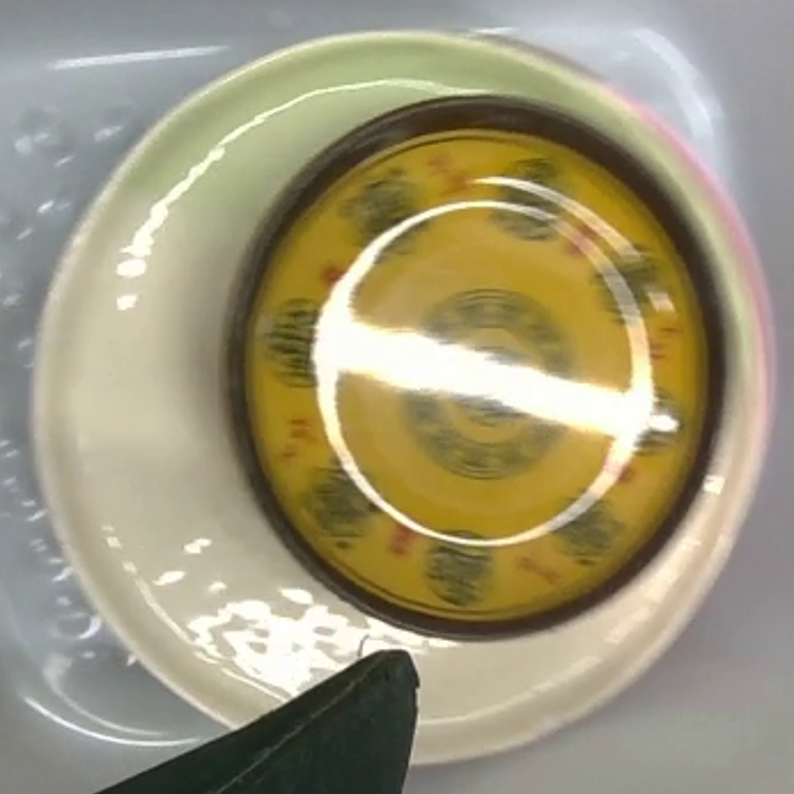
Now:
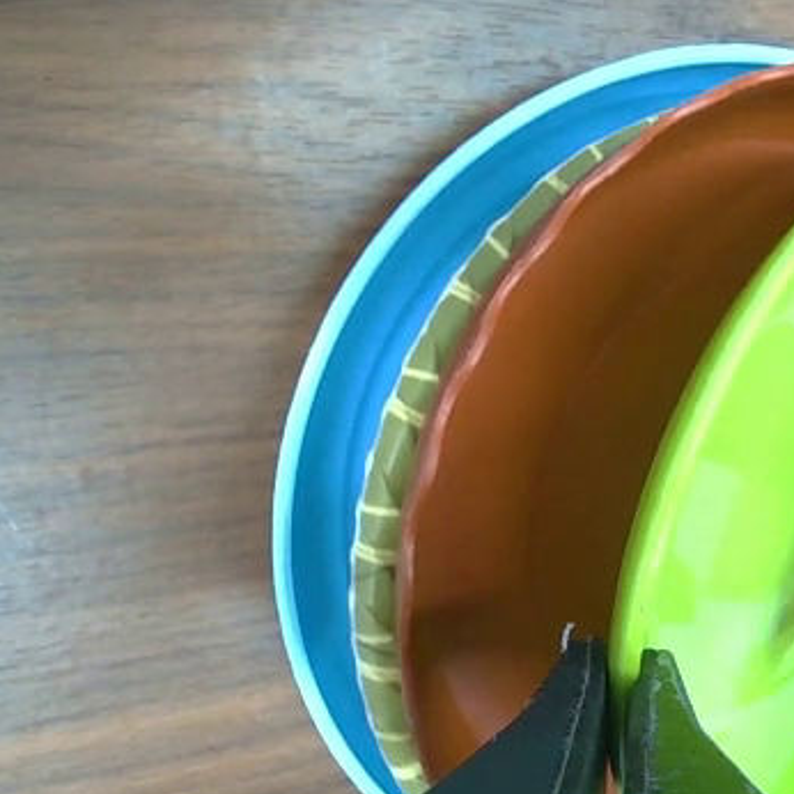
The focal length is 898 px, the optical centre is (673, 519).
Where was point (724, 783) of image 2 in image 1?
on the gripper
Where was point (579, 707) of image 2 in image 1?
on the gripper
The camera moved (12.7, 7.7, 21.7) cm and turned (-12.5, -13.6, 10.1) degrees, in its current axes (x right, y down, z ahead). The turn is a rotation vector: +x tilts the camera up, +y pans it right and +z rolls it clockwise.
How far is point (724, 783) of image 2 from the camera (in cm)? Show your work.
Same point in image 1: it moves with the camera, so can't triangulate
Estimated depth ≈ 9.0 cm
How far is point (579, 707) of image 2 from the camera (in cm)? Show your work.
Same point in image 1: it moves with the camera, so can't triangulate
Estimated depth ≈ 11.3 cm
